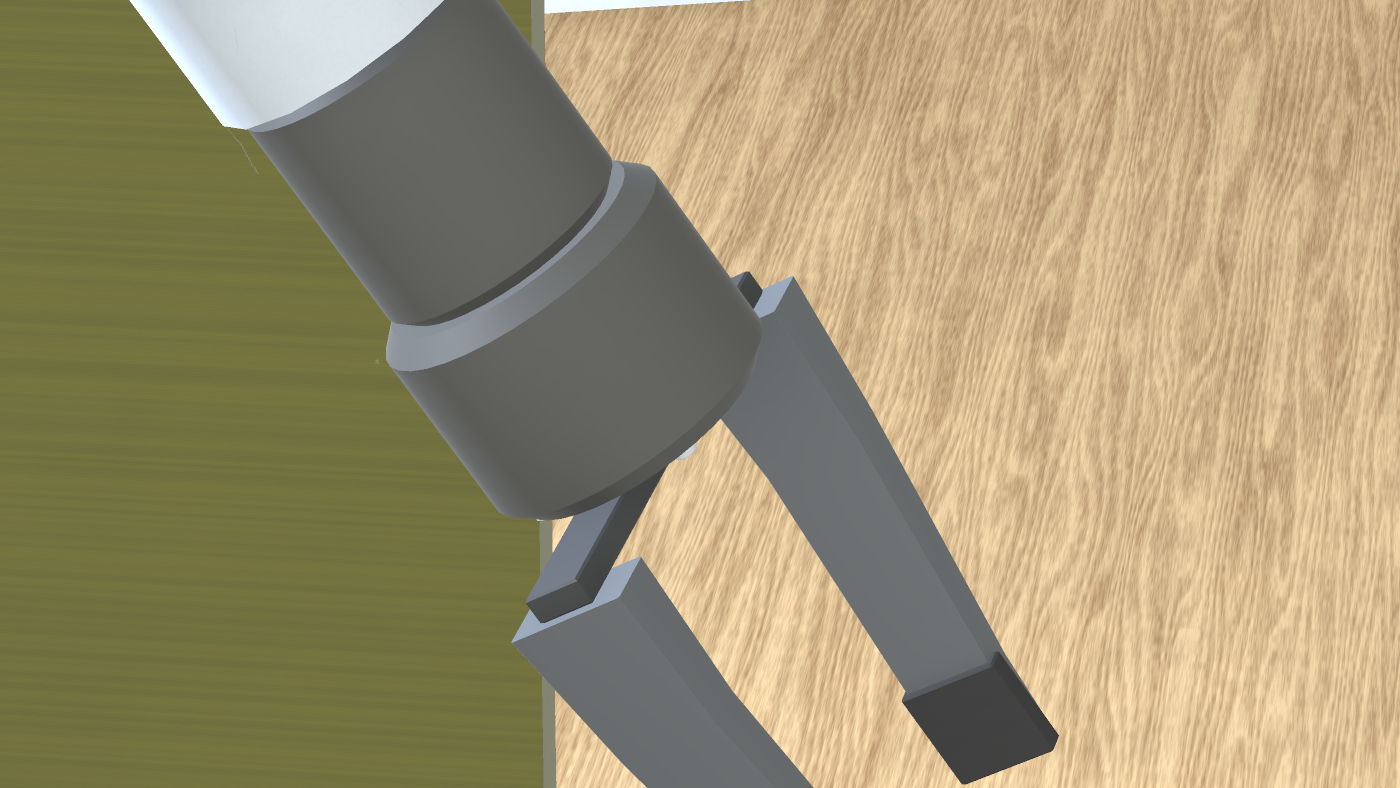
### Determine whether the spot at pixel [901, 720] is located at a distance greater than 2 meters from the camera. Reply YES or NO.
YES

### Need the farther of the spot at pixel [774, 357] and the spot at pixel [1018, 507] from the camera.
the spot at pixel [1018, 507]

### How far back from the lens is the spot at pixel [1215, 391]? Round it.
around 3.8 meters

### For this image, determine the depth of the spot at pixel [372, 49]. Round it.
around 1.1 meters

### From the camera's point of view, is the spot at pixel [644, 133] or the spot at pixel [123, 41] farther away?
the spot at pixel [644, 133]

